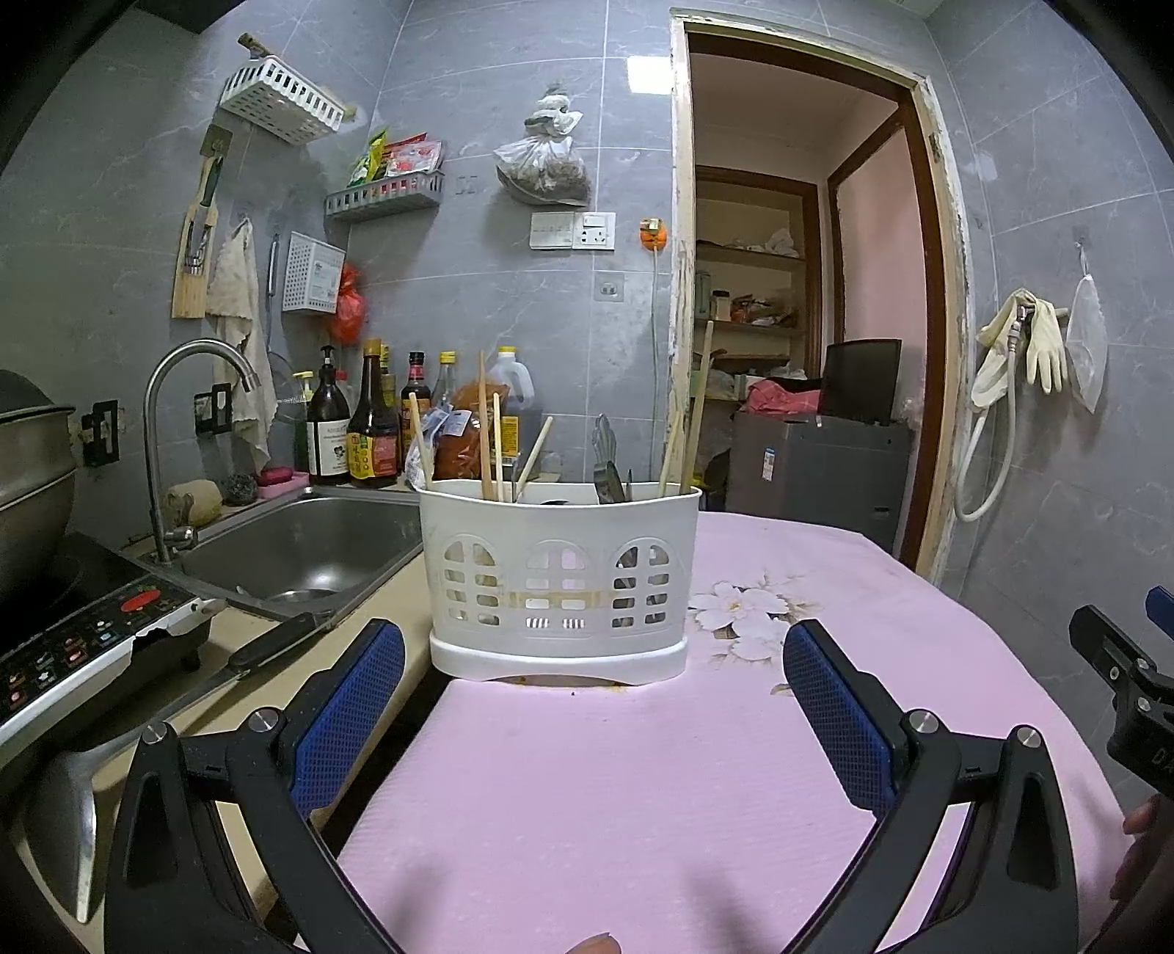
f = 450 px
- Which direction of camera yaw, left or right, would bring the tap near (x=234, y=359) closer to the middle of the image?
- left
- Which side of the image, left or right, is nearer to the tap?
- left
